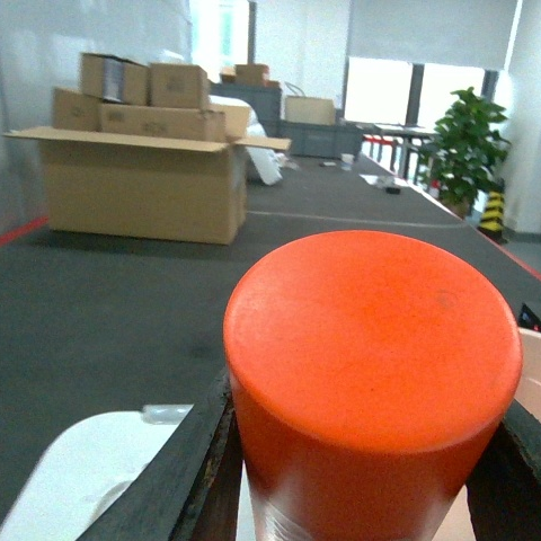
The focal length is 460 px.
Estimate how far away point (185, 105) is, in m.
1.084
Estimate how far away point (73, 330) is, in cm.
70.6
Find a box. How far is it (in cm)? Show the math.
Pixel: (179, 85)
Opposite edges: (151, 86), (209, 86)
Size in the image = 209 - 151 = 58 px
Physical size ~ 13.5 cm
Depth = focal length * physical size / size in the image = 460 * 13.5 / 58 = 107.1 cm
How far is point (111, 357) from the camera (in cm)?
64.8
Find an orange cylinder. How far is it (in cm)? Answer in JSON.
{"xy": [374, 348], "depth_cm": 6.4}
